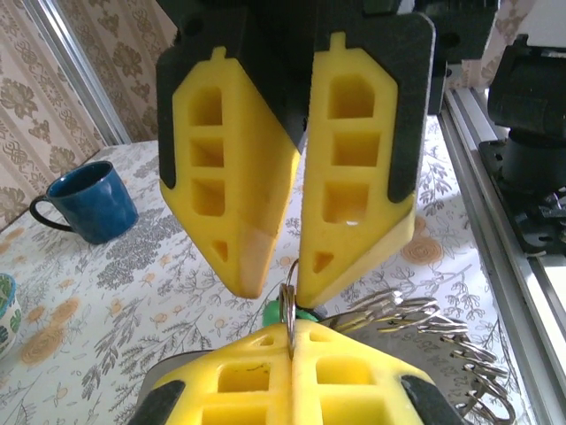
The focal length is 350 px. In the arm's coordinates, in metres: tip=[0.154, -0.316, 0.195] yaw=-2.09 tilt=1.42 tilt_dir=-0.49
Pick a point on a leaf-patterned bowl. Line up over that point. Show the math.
Leaf-patterned bowl: at (11, 313)
Going straight down, the gripper lands: below the image
Offset right in the image ≈ -0.312 m
Offset up in the image ≈ 0.164 m
Image right, in the arm's axes = (cos(yaw), sin(yaw)) = (cos(-2.09), sin(-2.09)) = (-0.496, -0.868)
Image up, in the arm's axes = (-sin(yaw), cos(yaw)) = (0.868, -0.496)
Move = offset right × image right + offset up × image up = -0.312 × (-0.496, -0.868) + 0.164 × (0.868, -0.496) = (0.297, 0.189) m
Target = tip + move = (0.154, -0.316) + (0.297, 0.189) = (0.451, -0.127) m
Distance to move = √(0.297² + 0.189²) = 0.352 m
Lined up before moving (within 0.02 m)? 0.352 ≥ 0.02, so no
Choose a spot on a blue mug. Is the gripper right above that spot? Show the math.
Blue mug: at (91, 197)
Going straight down, the gripper lands: below the image
Offset right in the image ≈ -0.275 m
Offset up in the image ≈ 0.309 m
Image right, in the arm's axes = (cos(yaw), sin(yaw)) = (cos(-2.09), sin(-2.09)) = (-0.496, -0.868)
Image up, in the arm's axes = (-sin(yaw), cos(yaw)) = (0.868, -0.496)
Move = offset right × image right + offset up × image up = -0.275 × (-0.496, -0.868) + 0.309 × (0.868, -0.496) = (0.405, 0.085) m
Target = tip + move = (0.154, -0.316) + (0.405, 0.085) = (0.559, -0.231) m
Distance to move = √(0.405² + 0.085²) = 0.414 m
Lined up (within 0.02 m)? 0.414 ≥ 0.02, so no
